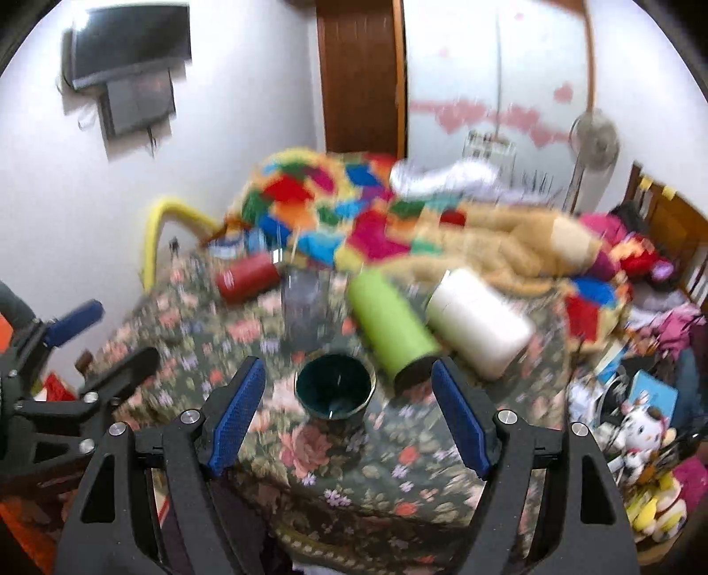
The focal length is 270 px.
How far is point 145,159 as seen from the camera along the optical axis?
97.1 cm

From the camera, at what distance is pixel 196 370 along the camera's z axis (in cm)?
35.4

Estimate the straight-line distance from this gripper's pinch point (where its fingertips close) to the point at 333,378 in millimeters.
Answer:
156

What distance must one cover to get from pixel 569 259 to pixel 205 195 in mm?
1780

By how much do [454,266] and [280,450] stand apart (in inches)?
21.77

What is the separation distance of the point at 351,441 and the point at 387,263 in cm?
42.8

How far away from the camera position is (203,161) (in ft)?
4.445

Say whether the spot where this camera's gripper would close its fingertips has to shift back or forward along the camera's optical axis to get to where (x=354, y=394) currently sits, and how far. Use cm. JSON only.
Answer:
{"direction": "forward", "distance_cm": 14.8}

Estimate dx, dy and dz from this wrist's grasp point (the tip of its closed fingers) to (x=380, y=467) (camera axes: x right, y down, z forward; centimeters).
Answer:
(3.7, 14.9, 11.8)

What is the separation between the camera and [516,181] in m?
1.706

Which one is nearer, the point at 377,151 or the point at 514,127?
the point at 514,127

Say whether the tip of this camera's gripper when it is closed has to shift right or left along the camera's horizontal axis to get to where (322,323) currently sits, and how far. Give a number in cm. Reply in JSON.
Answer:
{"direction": "left", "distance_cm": 3.1}

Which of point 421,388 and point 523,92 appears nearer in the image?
point 421,388

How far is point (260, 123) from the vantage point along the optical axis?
5.746 ft

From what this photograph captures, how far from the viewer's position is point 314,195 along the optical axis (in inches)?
34.02

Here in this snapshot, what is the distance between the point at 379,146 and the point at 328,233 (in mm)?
2222

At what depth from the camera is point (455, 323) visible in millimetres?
314

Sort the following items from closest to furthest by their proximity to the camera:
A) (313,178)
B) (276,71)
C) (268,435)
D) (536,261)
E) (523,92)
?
(268,435) < (536,261) < (313,178) < (523,92) < (276,71)

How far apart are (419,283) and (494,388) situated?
33.3 cm

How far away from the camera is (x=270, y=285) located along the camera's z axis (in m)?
0.471

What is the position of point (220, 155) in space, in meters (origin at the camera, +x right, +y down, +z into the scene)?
(-0.807, -0.886, 1.474)

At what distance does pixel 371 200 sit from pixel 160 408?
83.0 cm

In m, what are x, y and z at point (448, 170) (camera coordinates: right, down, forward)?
(0.413, -0.485, 0.962)

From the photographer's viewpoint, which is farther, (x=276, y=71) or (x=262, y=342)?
(x=276, y=71)

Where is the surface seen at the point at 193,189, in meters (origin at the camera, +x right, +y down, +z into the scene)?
(-0.888, -0.603, 1.345)

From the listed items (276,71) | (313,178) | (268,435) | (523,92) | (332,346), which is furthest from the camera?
(276,71)

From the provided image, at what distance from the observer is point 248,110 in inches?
61.79
